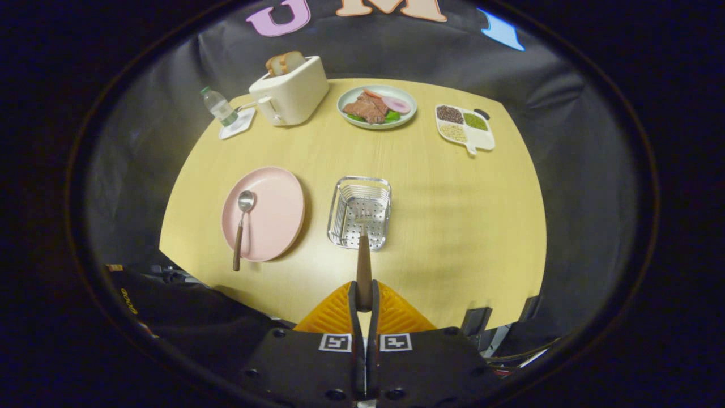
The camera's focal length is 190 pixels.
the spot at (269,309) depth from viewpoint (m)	0.284
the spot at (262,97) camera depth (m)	0.298
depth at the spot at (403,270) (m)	0.305
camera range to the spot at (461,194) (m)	0.342
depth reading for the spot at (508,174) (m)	0.350
